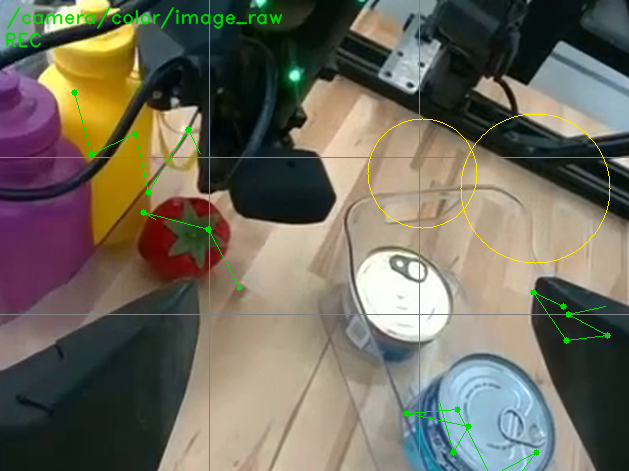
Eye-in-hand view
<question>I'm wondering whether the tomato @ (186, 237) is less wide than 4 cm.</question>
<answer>no</answer>
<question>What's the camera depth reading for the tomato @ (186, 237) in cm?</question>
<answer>38.7 cm</answer>
